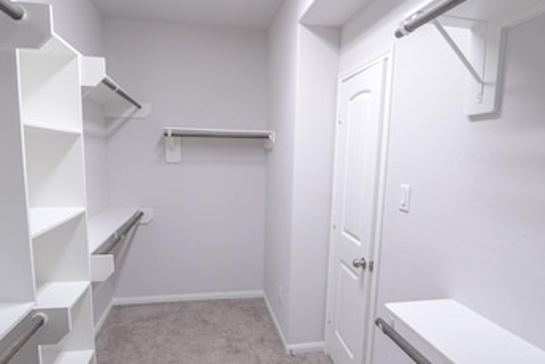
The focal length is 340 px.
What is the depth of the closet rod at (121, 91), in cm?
228.5
